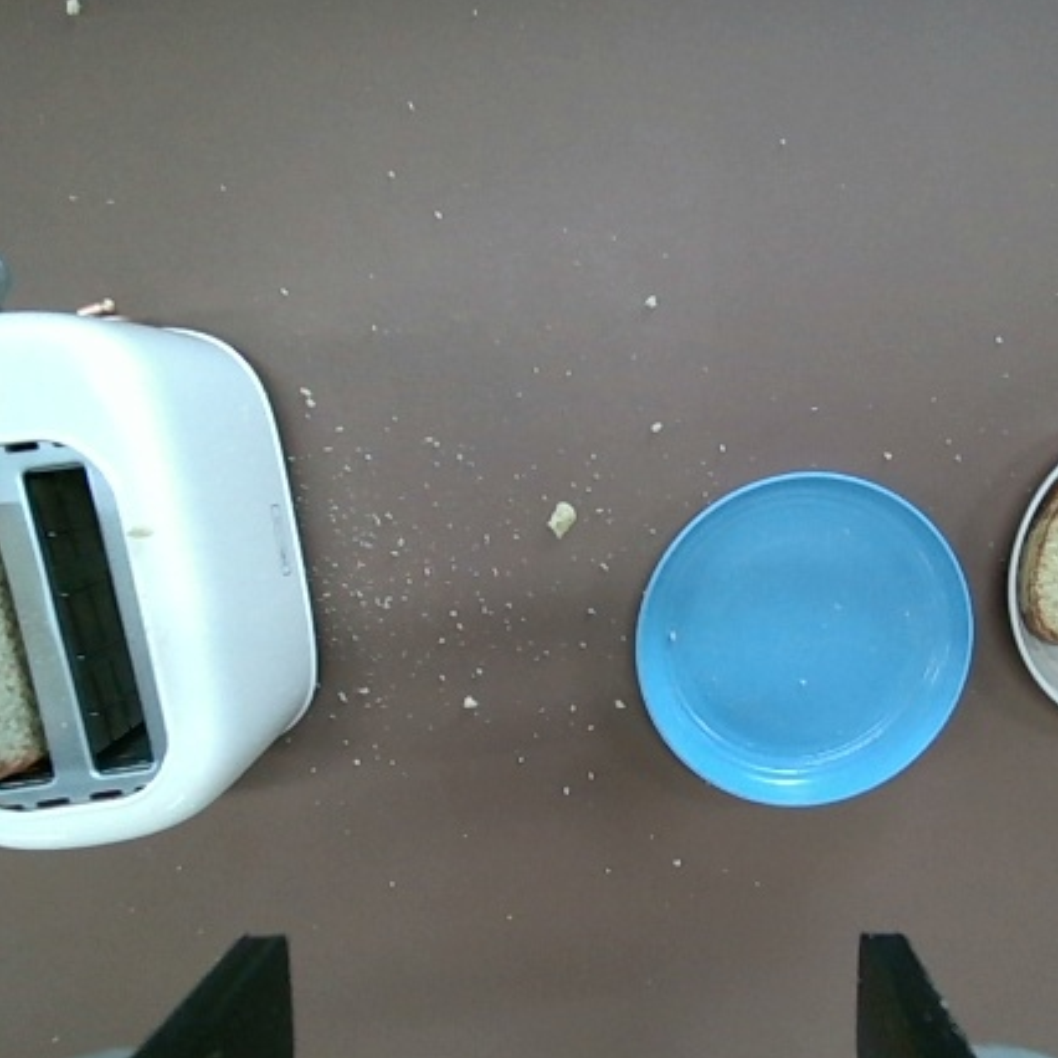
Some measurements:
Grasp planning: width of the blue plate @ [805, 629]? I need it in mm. 197
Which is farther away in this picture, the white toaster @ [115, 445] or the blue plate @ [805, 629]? blue plate
